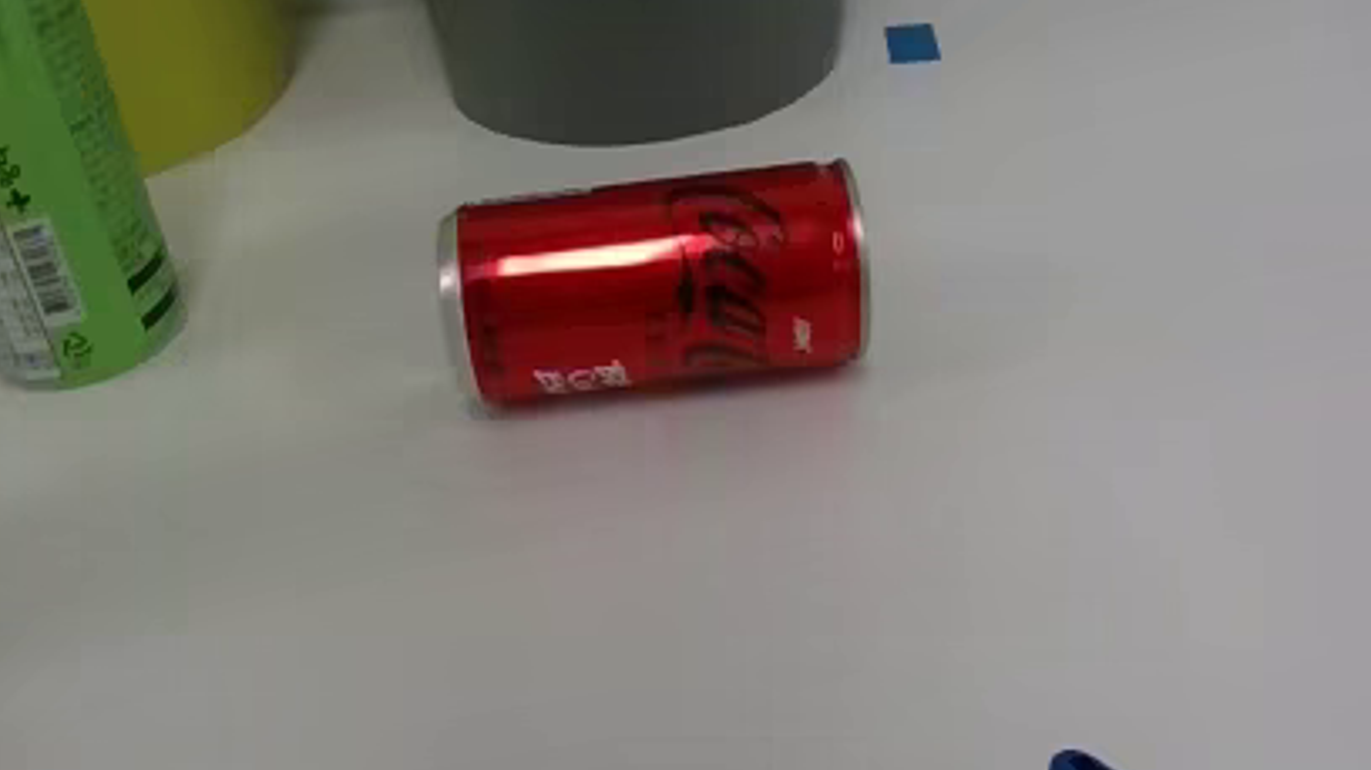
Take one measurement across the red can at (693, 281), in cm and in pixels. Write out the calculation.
Physical size ≈ 10.0 cm
Edge pixels: (458, 310), (865, 261)
Size in pixels = √((865 − 458)² + (310 − 261)²) = 410 px
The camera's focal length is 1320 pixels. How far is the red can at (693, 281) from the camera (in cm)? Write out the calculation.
Depth = focal length × physical size ÷ size in pixels = 1320 × 10.0 ÷ 410 = 32.2 cm
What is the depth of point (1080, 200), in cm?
40.3
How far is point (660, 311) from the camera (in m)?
0.324
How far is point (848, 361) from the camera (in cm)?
35.1
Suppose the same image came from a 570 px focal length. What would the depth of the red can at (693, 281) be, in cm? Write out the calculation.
Depth = focal length × physical size ÷ size in pixels = 570 × 10.0 ÷ 410 = 13.9 cm
